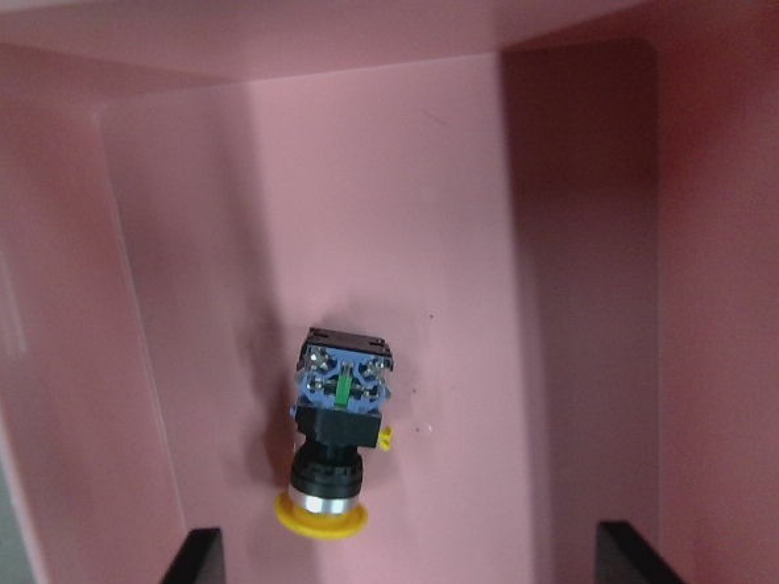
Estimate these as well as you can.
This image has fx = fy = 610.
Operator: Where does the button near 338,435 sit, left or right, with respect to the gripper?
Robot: left
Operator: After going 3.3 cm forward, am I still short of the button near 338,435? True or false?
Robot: true
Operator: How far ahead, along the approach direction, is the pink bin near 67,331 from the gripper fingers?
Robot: roughly 36 mm
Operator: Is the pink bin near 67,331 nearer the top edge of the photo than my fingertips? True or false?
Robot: true
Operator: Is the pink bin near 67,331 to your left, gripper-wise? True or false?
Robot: true
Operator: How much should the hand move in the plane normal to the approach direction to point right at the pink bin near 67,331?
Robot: 104 mm to the left and 50 mm up
